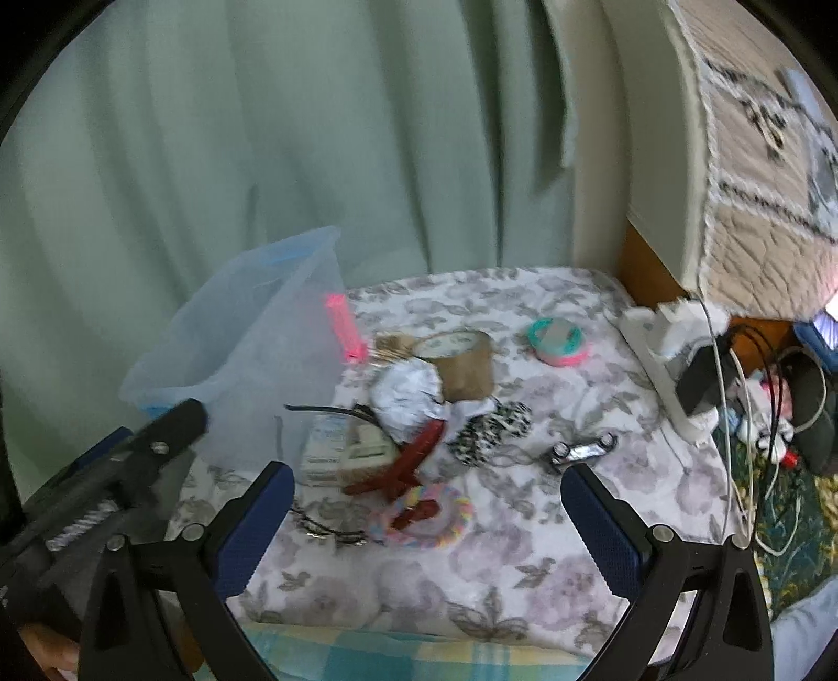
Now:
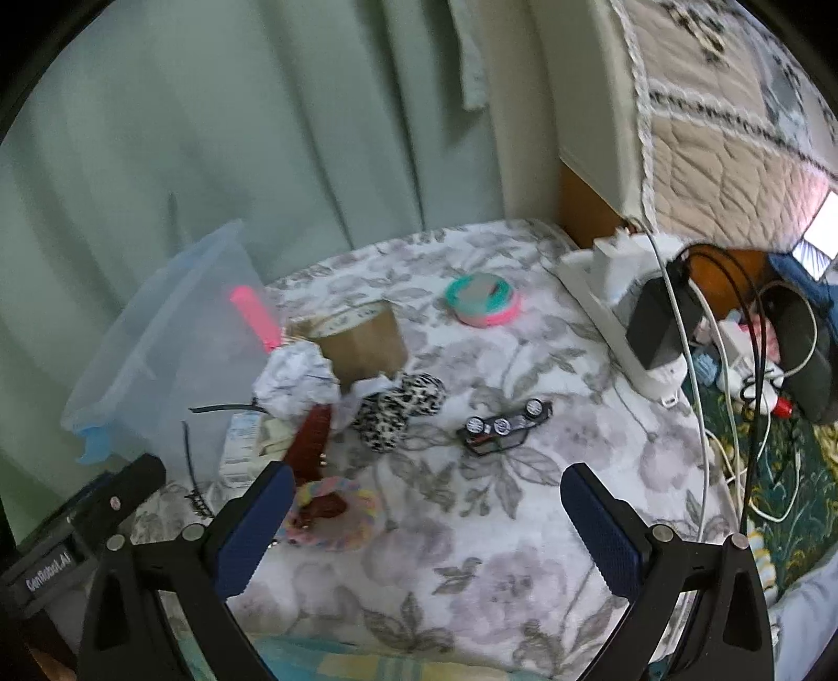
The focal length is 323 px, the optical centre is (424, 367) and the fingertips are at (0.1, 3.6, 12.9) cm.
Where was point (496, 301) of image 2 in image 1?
[571, 346]
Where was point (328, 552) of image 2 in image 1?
[416, 551]
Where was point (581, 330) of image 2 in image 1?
[637, 378]
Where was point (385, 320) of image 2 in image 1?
[483, 350]
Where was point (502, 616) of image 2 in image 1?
[568, 607]
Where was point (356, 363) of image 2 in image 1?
[456, 385]
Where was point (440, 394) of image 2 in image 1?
[531, 420]
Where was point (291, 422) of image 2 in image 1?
[402, 431]
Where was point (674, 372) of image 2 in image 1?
[708, 420]
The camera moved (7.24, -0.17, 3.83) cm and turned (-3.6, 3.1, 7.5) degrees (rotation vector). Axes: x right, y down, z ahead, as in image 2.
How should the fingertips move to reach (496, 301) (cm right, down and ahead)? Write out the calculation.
Match in image 1: (571, 346)
Lens distortion: too large to triangulate
Estimated depth ≈ 30.7 cm
Right of the camera ≈ 7.1 cm
Down from the camera ≈ -6.5 cm
From the fingertips = (right, down, depth) − fingertips = (7.1, -6.5, 30.7) − (0.1, 3.6, 12.9) = (7.0, -10.1, 17.8) cm
Between the fingers? no
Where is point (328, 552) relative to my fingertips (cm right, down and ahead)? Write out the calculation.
Match in image 1: (416, 551)
Lens distortion: too large to triangulate
Estimated depth ≈ 21.0 cm
Right of the camera ≈ -7.4 cm
Down from the camera ≈ 14.2 cm
From the fingertips = (right, down, depth) − fingertips = (-7.4, 14.2, 21.0) − (0.1, 3.6, 12.9) = (-7.5, 10.6, 8.1) cm
Between the fingers? no
